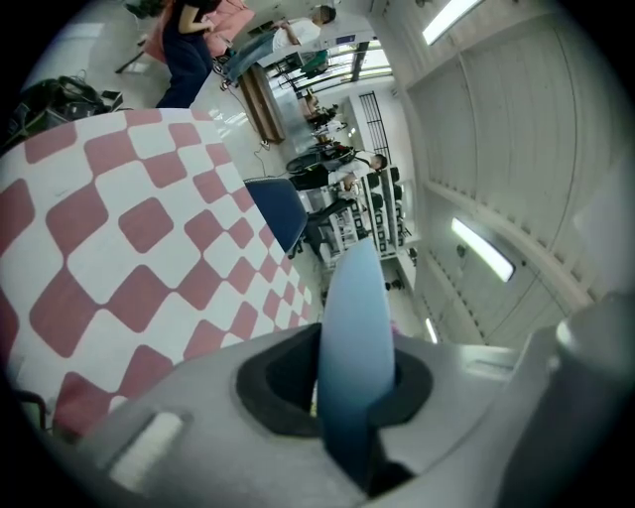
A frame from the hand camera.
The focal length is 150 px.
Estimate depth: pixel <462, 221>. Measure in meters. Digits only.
1.75

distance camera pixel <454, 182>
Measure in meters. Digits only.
2.06

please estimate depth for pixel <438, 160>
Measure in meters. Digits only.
2.31

